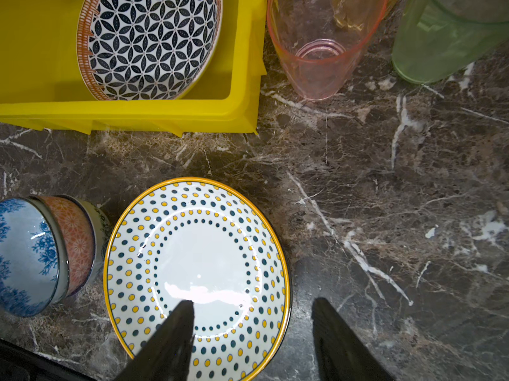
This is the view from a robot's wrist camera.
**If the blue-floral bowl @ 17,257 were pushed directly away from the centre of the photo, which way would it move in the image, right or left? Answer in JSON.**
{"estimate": "left"}

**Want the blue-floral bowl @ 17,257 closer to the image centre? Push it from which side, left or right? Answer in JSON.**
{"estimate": "left"}

